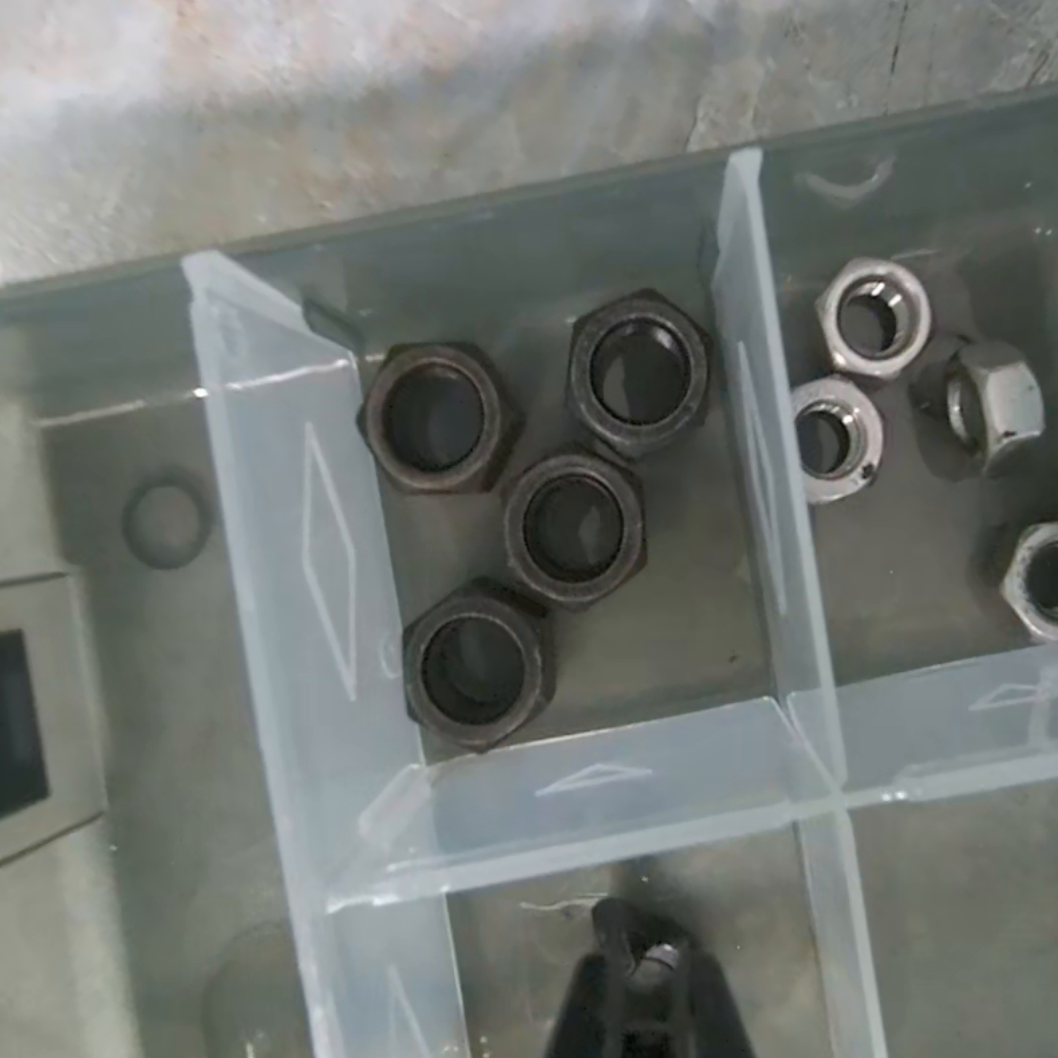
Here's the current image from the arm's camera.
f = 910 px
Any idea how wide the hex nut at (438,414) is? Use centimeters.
2.6 centimeters
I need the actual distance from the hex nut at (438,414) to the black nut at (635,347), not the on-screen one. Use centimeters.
3.5 centimeters
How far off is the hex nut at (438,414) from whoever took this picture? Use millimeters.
152 millimeters
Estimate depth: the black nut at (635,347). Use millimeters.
152 millimeters
